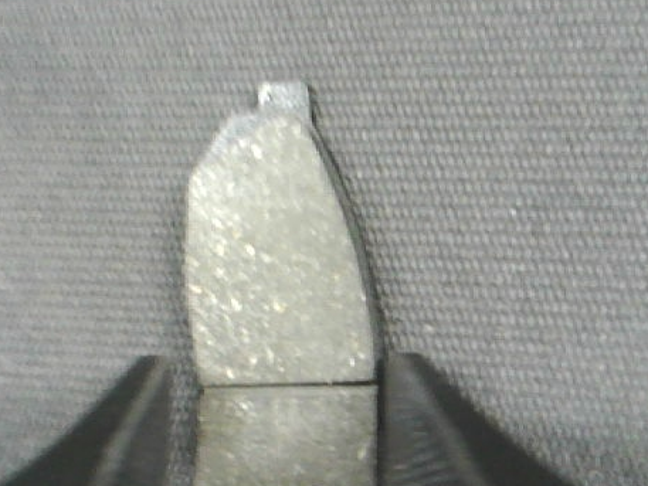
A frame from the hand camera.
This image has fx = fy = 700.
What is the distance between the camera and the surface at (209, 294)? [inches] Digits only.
4.5
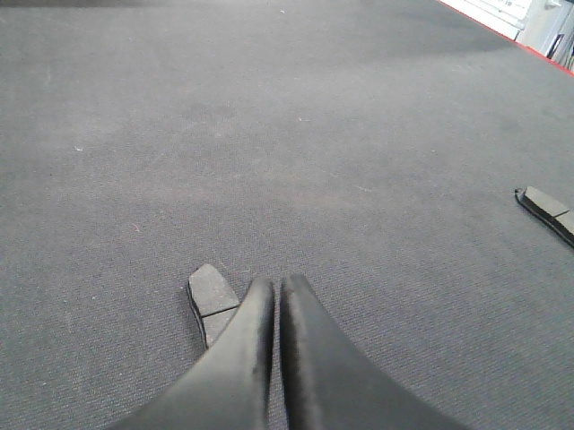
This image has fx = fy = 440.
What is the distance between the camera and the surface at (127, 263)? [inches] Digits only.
15.1
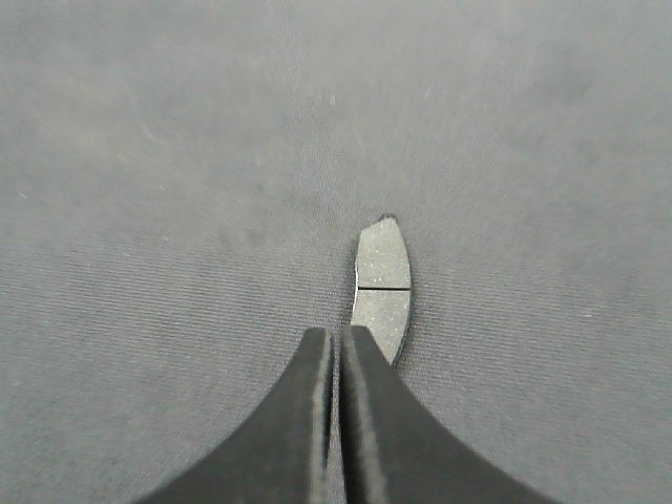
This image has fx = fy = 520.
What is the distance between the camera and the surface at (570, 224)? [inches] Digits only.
13.4
